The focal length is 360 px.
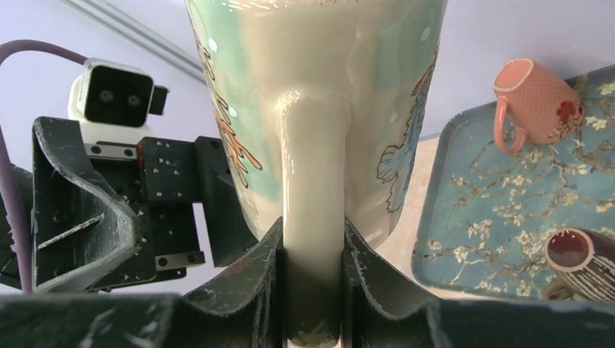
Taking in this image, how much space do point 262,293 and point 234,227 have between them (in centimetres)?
15.6

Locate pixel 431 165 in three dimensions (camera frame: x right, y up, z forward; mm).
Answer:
(227, 15, 649)

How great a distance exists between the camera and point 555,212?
42.2cm

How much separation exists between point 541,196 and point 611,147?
0.09 meters

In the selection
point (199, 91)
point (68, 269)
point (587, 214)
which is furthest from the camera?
point (199, 91)

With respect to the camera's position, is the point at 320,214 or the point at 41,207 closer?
the point at 320,214

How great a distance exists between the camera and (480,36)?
0.47 m

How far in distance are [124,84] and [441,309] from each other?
284mm

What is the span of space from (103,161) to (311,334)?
202mm

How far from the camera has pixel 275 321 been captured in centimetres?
10.0

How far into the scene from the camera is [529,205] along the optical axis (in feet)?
1.49

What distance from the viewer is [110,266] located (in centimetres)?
16.1

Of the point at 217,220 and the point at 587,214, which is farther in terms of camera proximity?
the point at 587,214

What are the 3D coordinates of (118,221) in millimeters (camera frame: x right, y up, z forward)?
(-79, -20, 155)

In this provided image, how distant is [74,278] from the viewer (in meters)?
0.17

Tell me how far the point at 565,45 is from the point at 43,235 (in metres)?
0.56

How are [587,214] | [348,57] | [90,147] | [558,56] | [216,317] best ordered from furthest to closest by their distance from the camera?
[558,56], [587,214], [90,147], [348,57], [216,317]

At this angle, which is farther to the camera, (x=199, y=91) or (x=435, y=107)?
(x=199, y=91)

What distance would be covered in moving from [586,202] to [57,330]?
50.0 centimetres

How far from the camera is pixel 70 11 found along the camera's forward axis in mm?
709

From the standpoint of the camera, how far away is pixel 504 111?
451mm

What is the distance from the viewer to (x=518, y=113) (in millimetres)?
447

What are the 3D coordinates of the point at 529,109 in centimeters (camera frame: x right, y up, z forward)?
(27.7, 8.1, 43.7)
